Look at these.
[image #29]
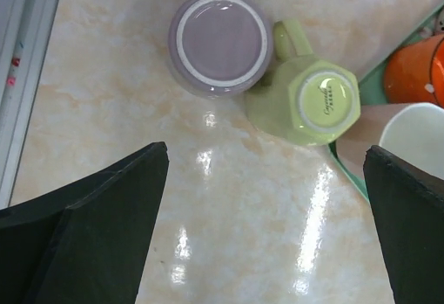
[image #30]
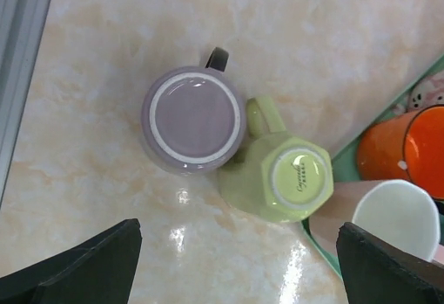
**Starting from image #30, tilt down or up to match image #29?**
down

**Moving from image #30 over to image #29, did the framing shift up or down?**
down

